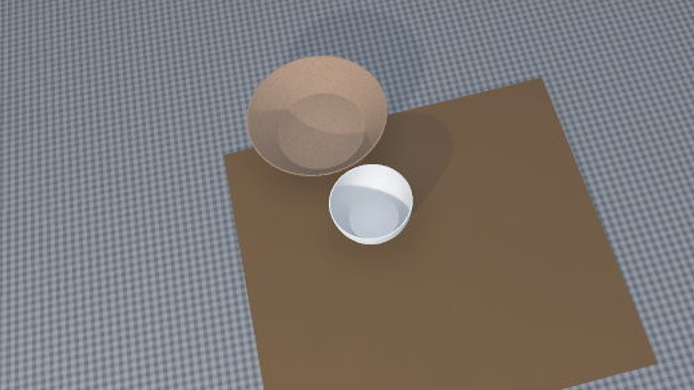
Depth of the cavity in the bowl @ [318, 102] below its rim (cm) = 3.4
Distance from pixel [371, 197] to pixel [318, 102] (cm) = 13.0
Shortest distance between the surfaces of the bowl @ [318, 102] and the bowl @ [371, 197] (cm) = 0.5
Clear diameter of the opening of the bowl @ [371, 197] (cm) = 7.9
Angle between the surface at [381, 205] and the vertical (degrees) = 89
